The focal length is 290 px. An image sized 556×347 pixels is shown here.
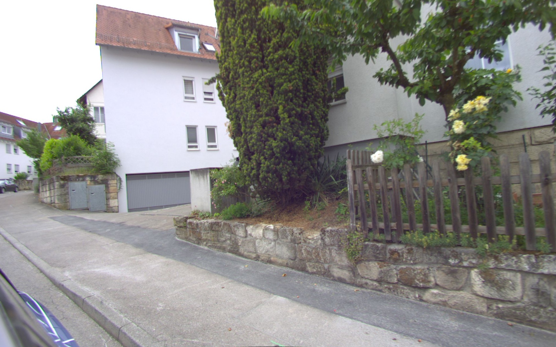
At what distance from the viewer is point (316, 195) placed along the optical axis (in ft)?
17.0

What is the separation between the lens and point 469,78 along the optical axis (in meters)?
3.34

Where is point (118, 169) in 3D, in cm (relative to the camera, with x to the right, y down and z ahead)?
(-780, -14, 1447)

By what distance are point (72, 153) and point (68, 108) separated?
10820 millimetres

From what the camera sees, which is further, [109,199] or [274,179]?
[109,199]

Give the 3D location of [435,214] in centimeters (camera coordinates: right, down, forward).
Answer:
(171, 43, 305)

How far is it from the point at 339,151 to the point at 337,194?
3.12 ft

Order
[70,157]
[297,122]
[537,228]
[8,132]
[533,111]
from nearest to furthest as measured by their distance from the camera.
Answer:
[537,228] < [297,122] < [533,111] < [70,157] < [8,132]

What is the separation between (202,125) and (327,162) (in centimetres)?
1273

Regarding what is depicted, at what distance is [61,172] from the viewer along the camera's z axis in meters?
13.6

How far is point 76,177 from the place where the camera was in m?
12.9

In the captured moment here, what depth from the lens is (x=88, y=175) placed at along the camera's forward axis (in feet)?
44.3

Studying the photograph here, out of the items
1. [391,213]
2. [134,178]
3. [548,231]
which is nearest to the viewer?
[548,231]

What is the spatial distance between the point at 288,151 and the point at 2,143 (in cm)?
5147

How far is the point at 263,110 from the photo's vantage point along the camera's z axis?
4310 mm

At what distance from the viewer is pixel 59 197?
486 inches

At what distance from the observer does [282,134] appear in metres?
4.26

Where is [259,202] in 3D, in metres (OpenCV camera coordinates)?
(-0.31, 0.63, 6.22)

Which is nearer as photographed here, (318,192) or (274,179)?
(274,179)

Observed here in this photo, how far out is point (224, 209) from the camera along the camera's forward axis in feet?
20.0

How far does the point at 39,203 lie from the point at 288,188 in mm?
16177

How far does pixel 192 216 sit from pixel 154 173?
8467mm

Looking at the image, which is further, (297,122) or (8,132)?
(8,132)
